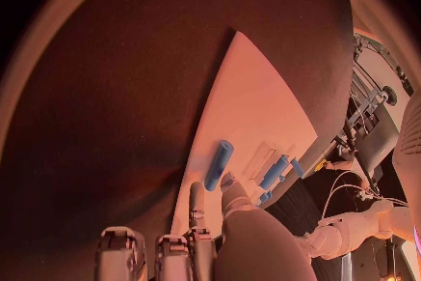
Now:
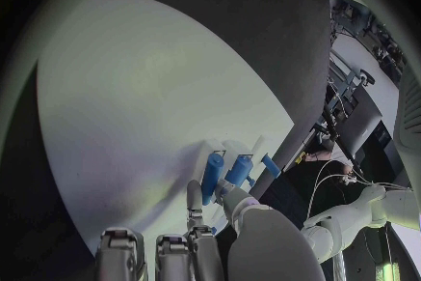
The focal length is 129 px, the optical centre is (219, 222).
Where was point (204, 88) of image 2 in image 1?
[275, 112]
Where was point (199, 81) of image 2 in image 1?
[275, 108]
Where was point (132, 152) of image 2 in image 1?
[236, 137]
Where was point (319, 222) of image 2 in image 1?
[331, 223]
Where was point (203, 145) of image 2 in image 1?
[264, 143]
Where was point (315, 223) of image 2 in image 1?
[328, 223]
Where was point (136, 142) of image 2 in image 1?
[240, 132]
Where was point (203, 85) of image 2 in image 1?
[276, 110]
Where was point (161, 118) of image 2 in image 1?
[254, 123]
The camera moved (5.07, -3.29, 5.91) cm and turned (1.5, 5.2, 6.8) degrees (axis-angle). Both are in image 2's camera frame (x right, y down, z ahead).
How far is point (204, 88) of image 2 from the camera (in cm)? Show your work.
Match in image 1: (275, 112)
Lens distortion: too large to triangulate
Depth ≈ 6.8 cm
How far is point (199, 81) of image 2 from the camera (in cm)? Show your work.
Match in image 1: (275, 108)
Lens distortion: too large to triangulate
Depth ≈ 6.2 cm
